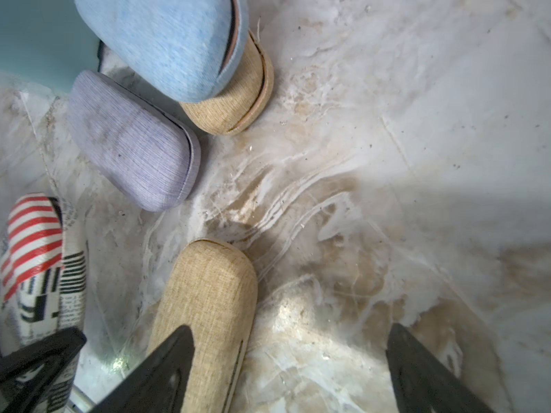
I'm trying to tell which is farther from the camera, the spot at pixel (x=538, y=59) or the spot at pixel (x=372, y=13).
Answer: The spot at pixel (x=372, y=13).
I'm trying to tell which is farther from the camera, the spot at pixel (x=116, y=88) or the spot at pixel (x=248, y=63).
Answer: The spot at pixel (x=116, y=88).
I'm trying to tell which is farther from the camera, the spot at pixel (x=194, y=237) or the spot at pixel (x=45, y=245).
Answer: The spot at pixel (x=194, y=237).
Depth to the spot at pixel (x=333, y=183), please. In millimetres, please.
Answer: 133 millimetres.
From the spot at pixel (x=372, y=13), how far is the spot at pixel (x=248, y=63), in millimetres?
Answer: 75 millimetres.
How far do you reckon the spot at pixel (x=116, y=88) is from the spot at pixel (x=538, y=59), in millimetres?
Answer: 252 millimetres.
